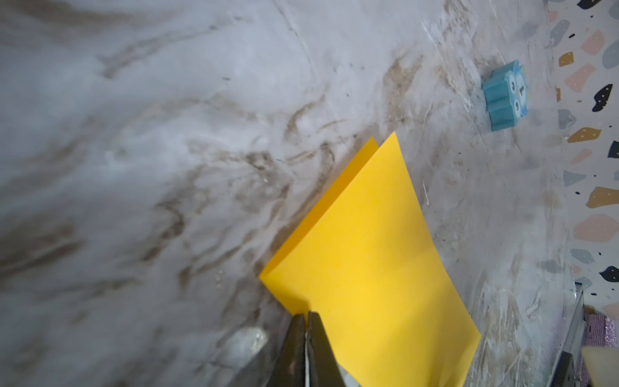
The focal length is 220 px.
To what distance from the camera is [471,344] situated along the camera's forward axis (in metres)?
0.184

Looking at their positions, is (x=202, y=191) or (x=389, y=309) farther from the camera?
(x=389, y=309)

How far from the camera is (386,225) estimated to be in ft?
0.415

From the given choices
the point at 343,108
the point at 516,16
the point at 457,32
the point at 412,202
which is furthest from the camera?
the point at 516,16

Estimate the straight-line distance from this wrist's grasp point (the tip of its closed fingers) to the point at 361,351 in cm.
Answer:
4.3

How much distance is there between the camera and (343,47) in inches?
4.65

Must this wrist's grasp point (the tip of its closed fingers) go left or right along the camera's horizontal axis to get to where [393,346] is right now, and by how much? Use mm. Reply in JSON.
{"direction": "right", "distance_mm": 53}

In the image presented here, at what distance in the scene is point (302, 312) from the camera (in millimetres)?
97

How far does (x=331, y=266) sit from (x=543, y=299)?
0.405 m

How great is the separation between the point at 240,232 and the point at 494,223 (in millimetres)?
259

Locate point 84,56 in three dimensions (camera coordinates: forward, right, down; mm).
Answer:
(63, -64, -40)

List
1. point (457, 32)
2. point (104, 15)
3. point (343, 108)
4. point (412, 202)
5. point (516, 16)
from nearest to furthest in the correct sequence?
point (104, 15) < point (343, 108) < point (412, 202) < point (457, 32) < point (516, 16)

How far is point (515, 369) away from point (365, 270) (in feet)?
0.927

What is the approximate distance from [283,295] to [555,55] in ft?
2.266

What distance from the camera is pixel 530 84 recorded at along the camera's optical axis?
12.27 inches

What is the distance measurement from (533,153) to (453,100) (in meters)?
0.237

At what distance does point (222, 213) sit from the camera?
0.082 metres

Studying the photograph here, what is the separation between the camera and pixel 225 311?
8.1 centimetres

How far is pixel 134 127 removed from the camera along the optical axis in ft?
0.226

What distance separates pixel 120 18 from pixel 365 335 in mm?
157

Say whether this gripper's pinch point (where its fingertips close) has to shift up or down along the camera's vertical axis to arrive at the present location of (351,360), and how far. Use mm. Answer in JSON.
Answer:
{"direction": "down", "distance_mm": 24}

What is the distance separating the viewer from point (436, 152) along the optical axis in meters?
0.167

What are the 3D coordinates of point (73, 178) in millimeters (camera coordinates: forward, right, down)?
(61, -65, -7)

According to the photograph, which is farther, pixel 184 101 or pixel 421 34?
pixel 421 34

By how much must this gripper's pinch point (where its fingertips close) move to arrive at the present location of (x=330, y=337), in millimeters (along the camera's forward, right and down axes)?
(10, 13, 9)

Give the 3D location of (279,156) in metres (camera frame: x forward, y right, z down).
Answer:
(0.095, -0.011, -0.019)

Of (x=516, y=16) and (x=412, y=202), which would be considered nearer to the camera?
(x=412, y=202)
